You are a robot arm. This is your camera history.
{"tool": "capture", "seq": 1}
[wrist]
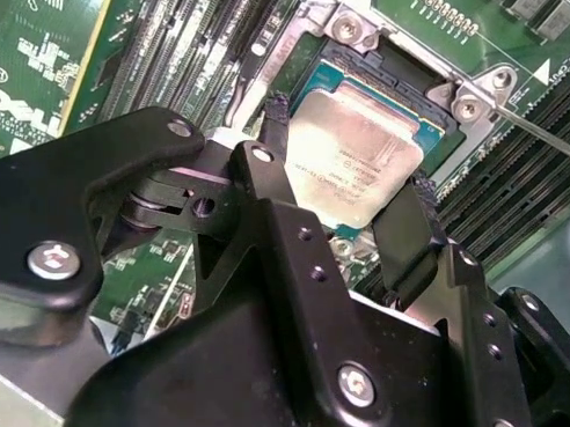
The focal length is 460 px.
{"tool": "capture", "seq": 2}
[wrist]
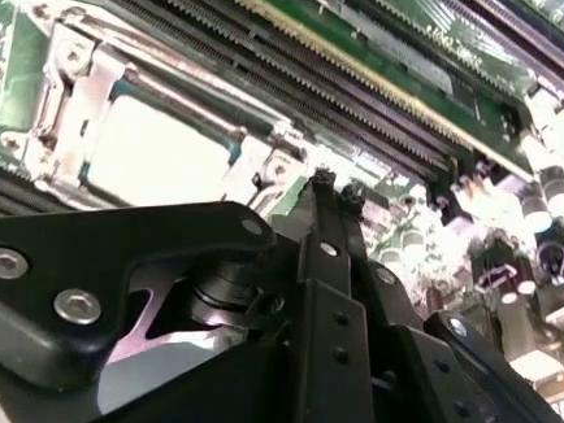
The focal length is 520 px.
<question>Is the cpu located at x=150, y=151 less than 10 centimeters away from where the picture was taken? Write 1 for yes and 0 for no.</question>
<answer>0</answer>
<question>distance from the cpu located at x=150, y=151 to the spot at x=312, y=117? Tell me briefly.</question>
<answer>Roughly 5.3 centimeters in a straight line.</answer>
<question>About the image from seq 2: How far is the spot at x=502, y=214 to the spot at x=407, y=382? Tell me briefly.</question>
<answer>Close to 10.6 centimeters.</answer>
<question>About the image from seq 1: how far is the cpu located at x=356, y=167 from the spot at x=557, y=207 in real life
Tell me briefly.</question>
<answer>About 8.3 centimeters apart.</answer>
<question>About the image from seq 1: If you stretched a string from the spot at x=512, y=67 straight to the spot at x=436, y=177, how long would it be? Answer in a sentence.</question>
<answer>The distance is about 4.4 centimeters.</answer>
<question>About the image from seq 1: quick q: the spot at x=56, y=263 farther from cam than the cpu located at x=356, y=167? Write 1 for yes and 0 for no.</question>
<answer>0</answer>
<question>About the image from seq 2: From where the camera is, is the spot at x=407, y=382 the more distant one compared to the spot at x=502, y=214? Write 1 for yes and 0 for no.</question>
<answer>0</answer>
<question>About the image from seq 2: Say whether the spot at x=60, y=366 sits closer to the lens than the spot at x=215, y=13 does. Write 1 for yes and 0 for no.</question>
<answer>1</answer>
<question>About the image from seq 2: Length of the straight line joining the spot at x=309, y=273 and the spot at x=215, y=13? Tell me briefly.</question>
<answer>Best guess: 7.6 centimeters.</answer>
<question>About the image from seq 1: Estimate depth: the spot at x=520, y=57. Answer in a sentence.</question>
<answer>The spot at x=520, y=57 sits about 13.6 centimeters away.</answer>
